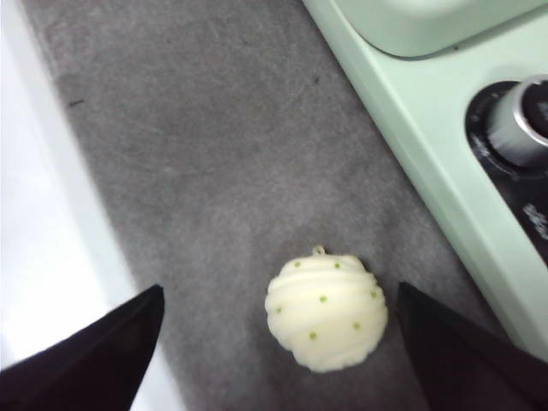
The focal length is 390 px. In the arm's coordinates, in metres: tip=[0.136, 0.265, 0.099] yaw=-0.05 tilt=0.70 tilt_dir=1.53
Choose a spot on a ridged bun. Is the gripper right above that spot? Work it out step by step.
Ridged bun: at (327, 310)
Where the gripper would land: (282, 308)
Error right in the image ≈ 0.019 m
Error up in the image ≈ -0.001 m
Image right, in the arm's axes = (cos(yaw), sin(yaw)) = (cos(-0.05), sin(-0.05)) = (0.999, -0.050)
Image up, in the arm's axes = (-sin(yaw), cos(yaw)) = (0.050, 0.999)
Move = error right × image right + error up × image up = 0.019 × (0.999, -0.050) + (-0.001) × (0.050, 0.999) = (0.019, -0.002) m
New position = tip + move = (0.136, 0.265) + (0.019, -0.002) = (0.155, 0.263) m
Length of the move = √(0.019² + (-0.002)²) = 0.019 m
Lined up (within 0.02 m)? 0.019 < 0.02, so yes
